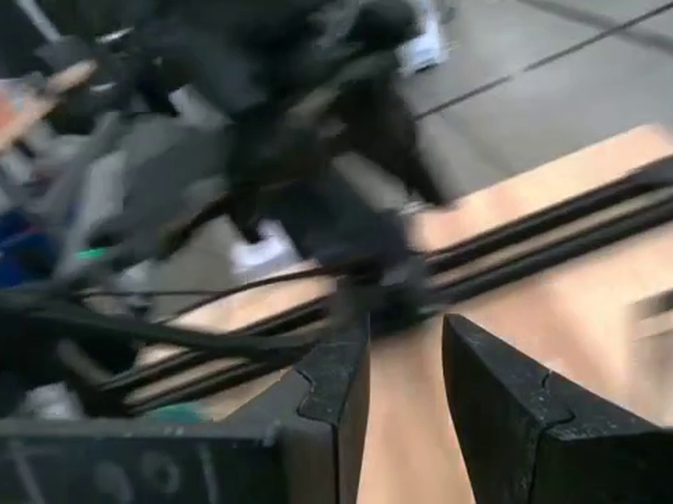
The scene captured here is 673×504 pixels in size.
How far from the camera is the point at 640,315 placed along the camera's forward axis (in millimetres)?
390

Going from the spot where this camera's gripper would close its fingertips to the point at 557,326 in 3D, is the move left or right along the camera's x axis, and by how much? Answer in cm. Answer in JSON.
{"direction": "right", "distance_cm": 19.1}

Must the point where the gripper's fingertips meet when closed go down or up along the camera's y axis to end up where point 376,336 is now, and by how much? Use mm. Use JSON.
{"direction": "down", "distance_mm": 73}

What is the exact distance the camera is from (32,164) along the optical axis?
2.232m

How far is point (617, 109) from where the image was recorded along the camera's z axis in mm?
1946

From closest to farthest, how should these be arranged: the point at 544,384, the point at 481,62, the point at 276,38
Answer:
the point at 544,384 < the point at 276,38 < the point at 481,62

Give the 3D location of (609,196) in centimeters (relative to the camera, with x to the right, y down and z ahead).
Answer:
(30.0, -6.1, 48.2)

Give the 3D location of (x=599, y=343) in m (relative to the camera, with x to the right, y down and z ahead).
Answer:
(0.234, 0.082, 0.388)

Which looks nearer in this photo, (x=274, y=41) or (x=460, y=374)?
(x=460, y=374)

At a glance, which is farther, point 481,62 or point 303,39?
point 481,62

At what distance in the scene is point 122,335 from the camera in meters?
0.470

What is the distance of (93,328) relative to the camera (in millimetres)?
462

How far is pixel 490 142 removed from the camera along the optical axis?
7.068 feet

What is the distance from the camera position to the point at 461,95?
8.421 feet

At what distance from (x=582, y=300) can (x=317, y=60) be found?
1.187 ft

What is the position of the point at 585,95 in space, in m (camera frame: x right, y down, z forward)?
(1.200, -0.754, 2.120)

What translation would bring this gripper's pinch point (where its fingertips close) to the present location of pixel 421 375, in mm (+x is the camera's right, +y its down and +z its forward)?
(66, 102, 332)

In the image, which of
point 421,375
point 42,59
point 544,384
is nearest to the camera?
point 544,384

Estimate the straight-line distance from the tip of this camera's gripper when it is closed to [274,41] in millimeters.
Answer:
136

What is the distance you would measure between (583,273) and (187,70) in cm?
41.3

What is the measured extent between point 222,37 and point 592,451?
188 mm

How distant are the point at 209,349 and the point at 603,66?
2532 millimetres

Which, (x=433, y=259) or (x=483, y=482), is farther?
(x=433, y=259)

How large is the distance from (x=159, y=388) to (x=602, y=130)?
2018 millimetres

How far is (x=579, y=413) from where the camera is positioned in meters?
0.058

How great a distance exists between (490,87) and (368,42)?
8.607 ft

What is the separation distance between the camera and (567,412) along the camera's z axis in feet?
0.194
